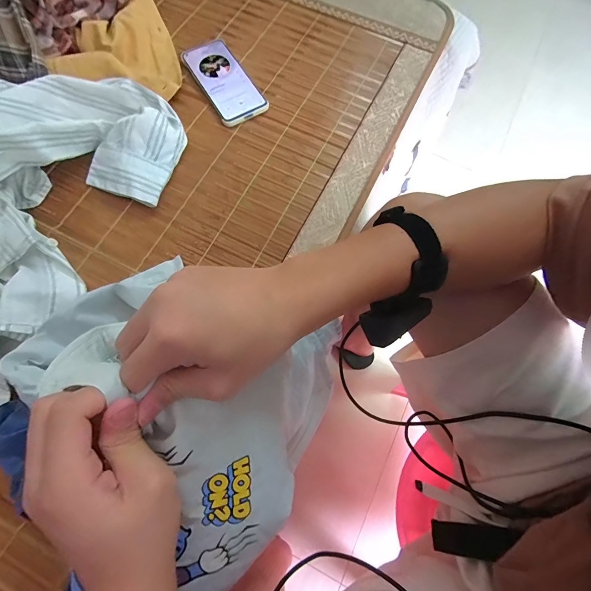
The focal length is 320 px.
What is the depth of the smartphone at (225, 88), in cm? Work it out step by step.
Edges: (201, 45), (249, 119)
Real size across the view ≈ 13.5 cm
Size in the image = √((249 − 201)² + (119 − 45)²) = 88 px
Distance from the camera = focal length × real size ÷ size in the image = 320 × 13.5 ÷ 88 = 49.1 cm
